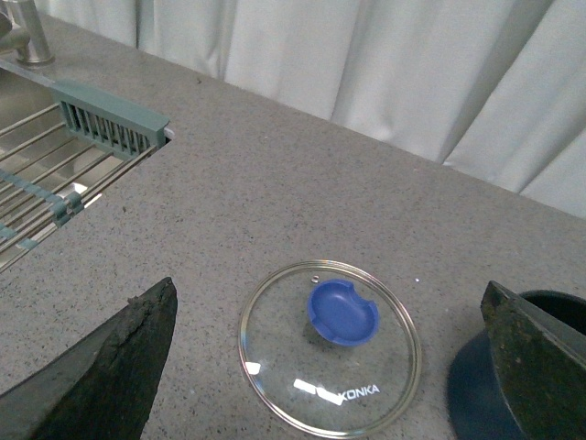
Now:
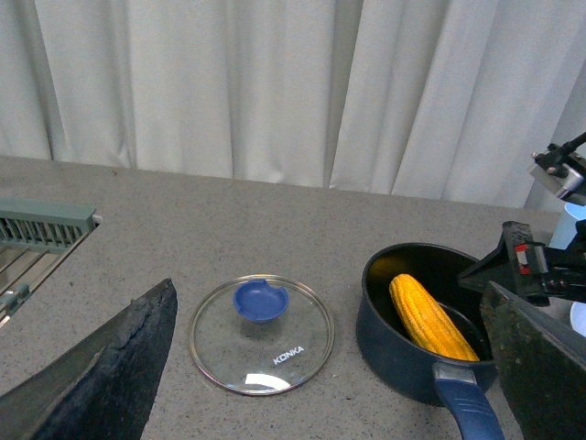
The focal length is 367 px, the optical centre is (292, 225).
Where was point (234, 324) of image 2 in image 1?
[298, 321]
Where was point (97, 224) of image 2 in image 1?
[168, 139]
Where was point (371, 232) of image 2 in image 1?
[486, 240]
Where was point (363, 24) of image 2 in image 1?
out of view
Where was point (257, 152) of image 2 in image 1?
[370, 97]
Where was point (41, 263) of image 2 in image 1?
[105, 165]
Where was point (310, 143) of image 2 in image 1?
[442, 103]
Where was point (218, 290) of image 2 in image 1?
[287, 268]
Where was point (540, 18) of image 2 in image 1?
out of view
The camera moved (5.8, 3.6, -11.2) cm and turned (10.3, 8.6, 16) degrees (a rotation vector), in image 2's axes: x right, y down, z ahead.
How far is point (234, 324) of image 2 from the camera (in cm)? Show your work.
In image 1: (298, 321)
Lens distortion: small
With the camera's turn undone = (298, 321) rotated by (-10.3, -8.6, -16) degrees = (280, 398)
Parallax in y = 398 − 324 = 74 px
Pixels from centre = 398 − 225 = 173 px
Depth = (focal length × move down − pixels from centre × move ahead) / parallax = (367 × 3.6 − 173 × (-11.2)) / 74 = (1321.2 − (-1937.6)) / 74 = 3258.8 / 74 = 44.0 cm
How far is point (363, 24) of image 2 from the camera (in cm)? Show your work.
In image 1: out of view, so can't triangulate
Estimated depth ≈ 55.8 cm
